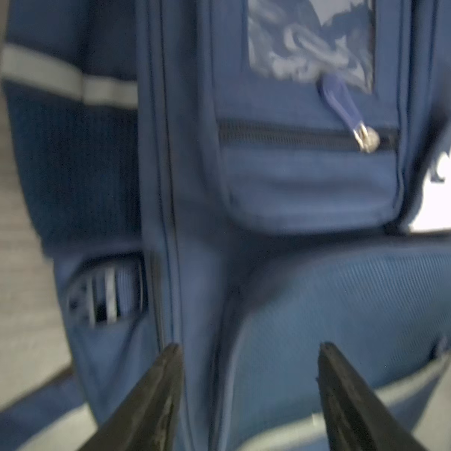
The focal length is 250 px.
Question: How far away is the backpack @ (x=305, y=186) from the hand's fingertips? Tell me briefly.
Answer: Roughly 72 mm.

Question: After going 90 mm forward, am I still short of the silver reflective strip @ (x=30, y=68)?
Answer: Nope

Question: Sideways move to line up with the silver reflective strip @ (x=30, y=68), please. Tell me briefly.
Answer: Approximately 88 mm left.

Question: In the camera on the hand, the silver reflective strip @ (x=30, y=68) is how much up or down from the gripper center line? Tell me briefly.
Answer: It's 93 mm up.

